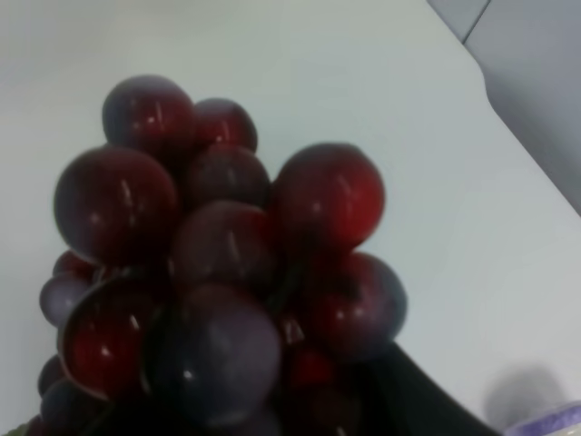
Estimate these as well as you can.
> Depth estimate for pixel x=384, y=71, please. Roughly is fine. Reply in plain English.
From where the picture was taken, pixel x=384, y=71 is about 44 centimeters away.
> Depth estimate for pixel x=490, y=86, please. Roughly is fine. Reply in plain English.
From where the picture was taken, pixel x=490, y=86 is about 47 centimeters away.
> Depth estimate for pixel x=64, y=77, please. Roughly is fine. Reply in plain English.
From where the picture was taken, pixel x=64, y=77 is about 38 centimeters away.
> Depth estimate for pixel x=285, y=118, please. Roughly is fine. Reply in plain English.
From where the picture was taken, pixel x=285, y=118 is about 40 centimeters away.
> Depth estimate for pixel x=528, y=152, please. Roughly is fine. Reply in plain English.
From where the picture was taken, pixel x=528, y=152 is about 47 centimeters away.
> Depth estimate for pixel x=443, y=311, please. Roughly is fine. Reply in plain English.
From where the picture was taken, pixel x=443, y=311 is about 36 centimeters away.
